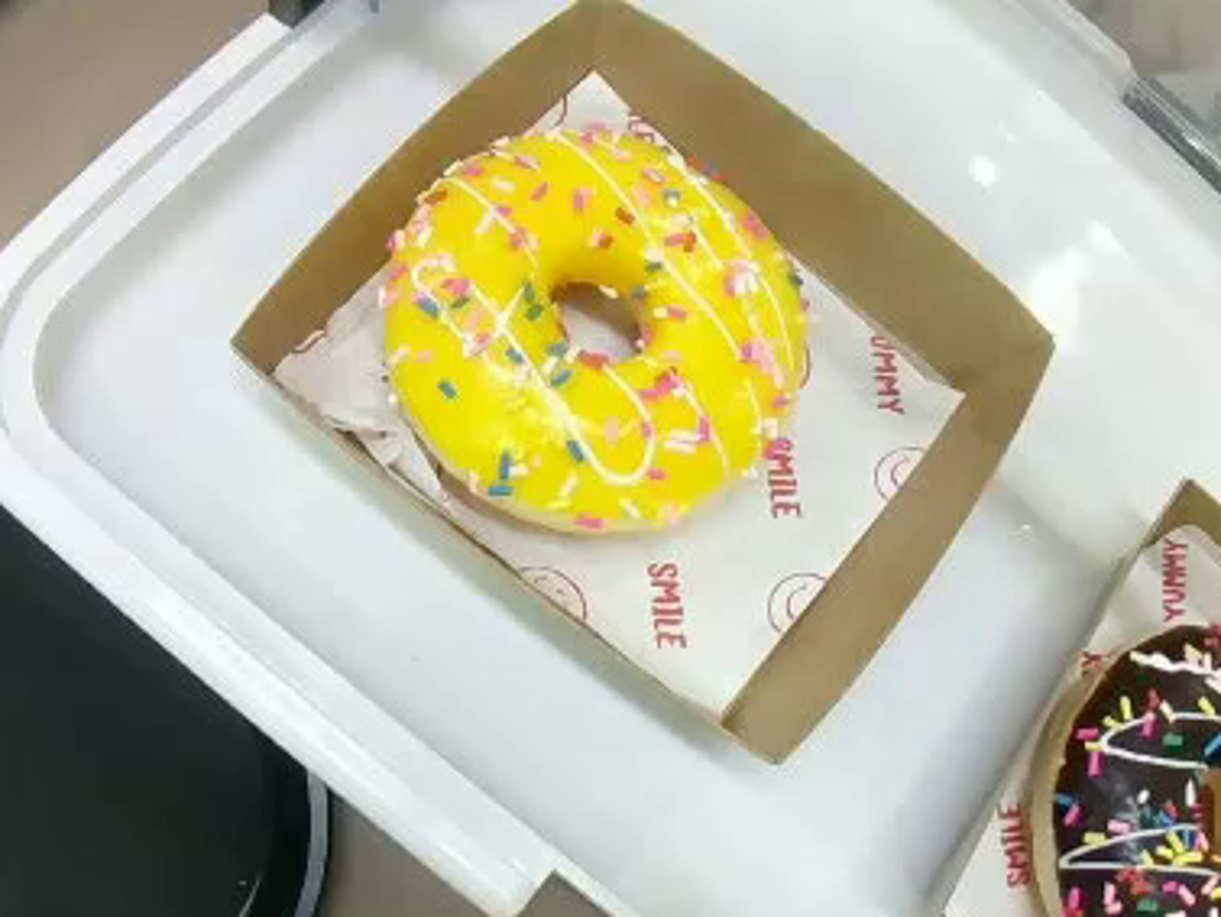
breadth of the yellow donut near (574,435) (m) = 0.089
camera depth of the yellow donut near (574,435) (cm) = 23.1
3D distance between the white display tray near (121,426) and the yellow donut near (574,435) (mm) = 101
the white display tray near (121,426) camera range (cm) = 24.6
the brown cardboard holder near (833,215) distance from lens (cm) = 26.4
